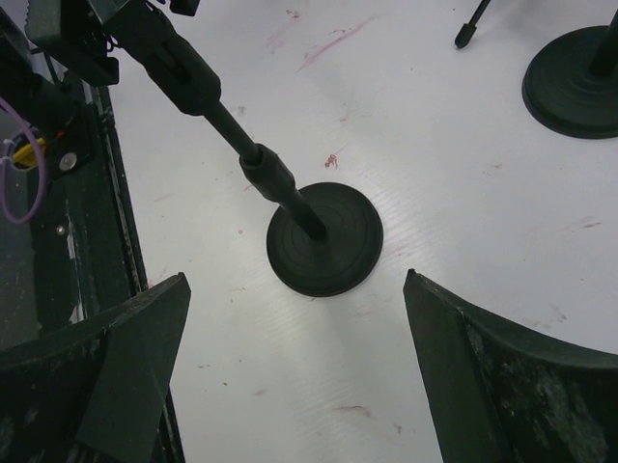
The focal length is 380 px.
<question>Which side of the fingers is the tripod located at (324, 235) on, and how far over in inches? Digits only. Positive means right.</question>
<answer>0.8</answer>
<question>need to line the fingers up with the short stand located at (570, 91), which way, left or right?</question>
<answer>right</answer>
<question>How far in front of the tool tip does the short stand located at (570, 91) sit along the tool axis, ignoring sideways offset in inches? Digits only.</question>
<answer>8.5</answer>
